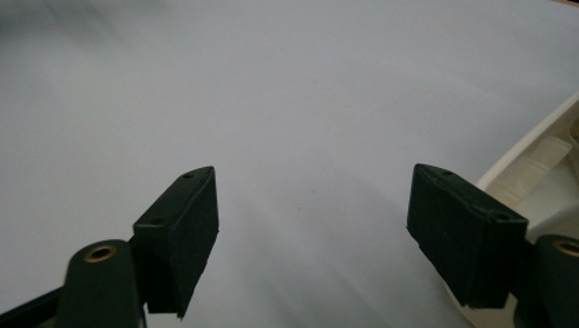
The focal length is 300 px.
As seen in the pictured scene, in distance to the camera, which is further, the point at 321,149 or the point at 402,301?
the point at 321,149

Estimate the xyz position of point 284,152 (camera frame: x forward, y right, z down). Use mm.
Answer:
(181, -3, -7)

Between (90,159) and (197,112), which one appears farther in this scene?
(197,112)

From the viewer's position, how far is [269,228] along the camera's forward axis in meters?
0.147

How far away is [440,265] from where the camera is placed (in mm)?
82

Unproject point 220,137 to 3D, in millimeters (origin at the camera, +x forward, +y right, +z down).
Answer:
(190, -44, -17)

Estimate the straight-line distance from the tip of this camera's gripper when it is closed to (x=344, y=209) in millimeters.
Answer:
49

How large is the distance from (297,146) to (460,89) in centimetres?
13.4

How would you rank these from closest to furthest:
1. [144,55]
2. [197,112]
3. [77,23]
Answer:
[197,112] → [144,55] → [77,23]

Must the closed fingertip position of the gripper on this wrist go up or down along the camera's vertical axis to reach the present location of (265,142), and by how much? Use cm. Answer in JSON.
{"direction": "up", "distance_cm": 2.0}

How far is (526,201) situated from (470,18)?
227 millimetres

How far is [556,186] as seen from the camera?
152 mm

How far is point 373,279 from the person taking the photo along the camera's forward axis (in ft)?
0.426

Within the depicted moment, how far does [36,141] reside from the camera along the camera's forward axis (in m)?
0.193

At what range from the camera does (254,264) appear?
13.6cm

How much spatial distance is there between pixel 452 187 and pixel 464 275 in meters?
0.022

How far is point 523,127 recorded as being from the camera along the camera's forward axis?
19.0 centimetres

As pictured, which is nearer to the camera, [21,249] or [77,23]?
[21,249]

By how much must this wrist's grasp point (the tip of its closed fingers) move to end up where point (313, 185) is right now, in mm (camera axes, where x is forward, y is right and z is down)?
(52, 5, 5)

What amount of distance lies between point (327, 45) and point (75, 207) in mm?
222

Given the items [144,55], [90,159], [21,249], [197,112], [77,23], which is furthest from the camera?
[77,23]

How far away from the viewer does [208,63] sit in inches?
9.77

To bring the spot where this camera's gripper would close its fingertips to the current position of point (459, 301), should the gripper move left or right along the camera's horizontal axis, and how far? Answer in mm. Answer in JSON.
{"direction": "right", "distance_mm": 34}

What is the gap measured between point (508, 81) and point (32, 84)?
0.372 metres

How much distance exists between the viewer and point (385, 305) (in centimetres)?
12.3

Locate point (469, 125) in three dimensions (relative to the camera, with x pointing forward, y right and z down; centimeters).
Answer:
(19.2, 11.7, -2.5)

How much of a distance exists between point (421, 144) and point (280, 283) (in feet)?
0.390
